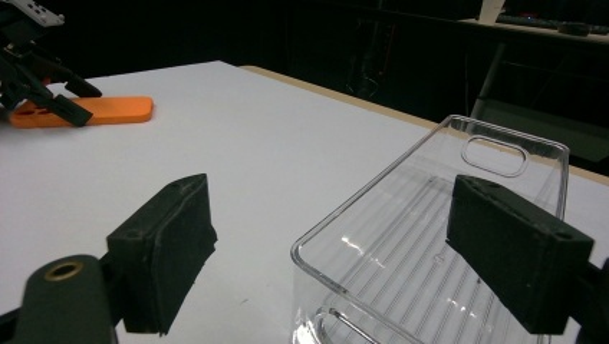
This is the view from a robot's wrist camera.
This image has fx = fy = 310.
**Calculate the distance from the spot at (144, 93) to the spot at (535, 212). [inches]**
Approx. 21.5 inches.

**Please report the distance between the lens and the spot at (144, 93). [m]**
Approx. 0.501 metres.

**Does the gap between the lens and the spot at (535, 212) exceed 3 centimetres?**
Yes.

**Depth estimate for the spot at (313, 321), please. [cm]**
Approx. 14.6 centimetres.

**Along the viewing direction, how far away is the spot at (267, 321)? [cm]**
Approx. 18.9 centimetres.

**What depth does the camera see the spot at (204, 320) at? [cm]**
Approx. 18.7 centimetres.

